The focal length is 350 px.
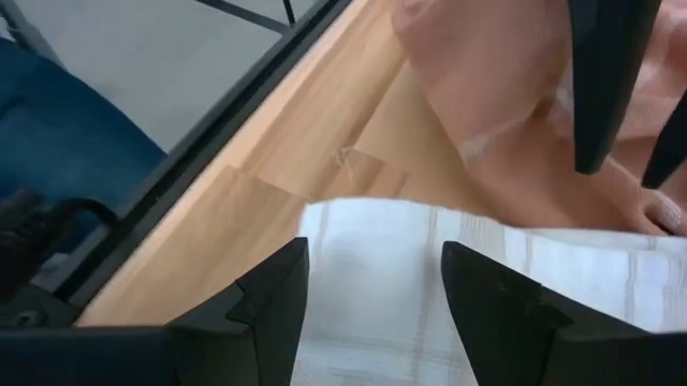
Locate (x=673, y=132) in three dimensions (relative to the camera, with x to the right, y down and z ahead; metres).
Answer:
(0.083, -0.016, 0.086)

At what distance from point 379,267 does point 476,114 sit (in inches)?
3.00

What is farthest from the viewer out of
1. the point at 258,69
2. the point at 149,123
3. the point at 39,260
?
the point at 149,123

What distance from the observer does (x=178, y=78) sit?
4.387 ft

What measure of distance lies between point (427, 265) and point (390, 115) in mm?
93

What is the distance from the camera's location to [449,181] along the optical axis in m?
0.17

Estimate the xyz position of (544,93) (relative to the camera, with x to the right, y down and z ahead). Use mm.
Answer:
(79, -40, 135)

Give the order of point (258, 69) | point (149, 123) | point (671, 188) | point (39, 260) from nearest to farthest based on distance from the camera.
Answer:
point (39, 260) → point (671, 188) → point (258, 69) → point (149, 123)

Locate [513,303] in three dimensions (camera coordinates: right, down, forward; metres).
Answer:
(0.034, 0.022, 0.069)

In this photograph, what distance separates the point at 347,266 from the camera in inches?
4.75

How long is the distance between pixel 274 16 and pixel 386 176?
170.7 cm

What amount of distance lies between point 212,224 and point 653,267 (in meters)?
0.17

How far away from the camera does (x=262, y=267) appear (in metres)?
0.08

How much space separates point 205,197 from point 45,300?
0.06 m

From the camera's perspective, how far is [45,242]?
10.7 centimetres

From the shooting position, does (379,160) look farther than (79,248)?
Yes

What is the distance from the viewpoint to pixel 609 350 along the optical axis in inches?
1.89

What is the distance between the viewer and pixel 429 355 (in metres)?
0.11

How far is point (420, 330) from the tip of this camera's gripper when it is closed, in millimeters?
30

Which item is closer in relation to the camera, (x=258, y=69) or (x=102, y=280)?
(x=102, y=280)

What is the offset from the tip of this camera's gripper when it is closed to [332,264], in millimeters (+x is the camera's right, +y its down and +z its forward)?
(-15, 6, 12)

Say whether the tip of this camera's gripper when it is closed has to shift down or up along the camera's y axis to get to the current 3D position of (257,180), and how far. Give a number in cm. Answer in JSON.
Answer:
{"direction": "up", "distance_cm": 2.5}

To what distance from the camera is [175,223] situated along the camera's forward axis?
14.1cm

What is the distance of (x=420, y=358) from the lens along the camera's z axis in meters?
0.11

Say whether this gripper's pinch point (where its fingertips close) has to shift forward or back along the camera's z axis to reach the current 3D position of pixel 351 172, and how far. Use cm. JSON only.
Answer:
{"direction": "forward", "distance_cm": 5.4}

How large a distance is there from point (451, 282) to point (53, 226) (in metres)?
0.12

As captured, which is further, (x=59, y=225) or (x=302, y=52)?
(x=302, y=52)
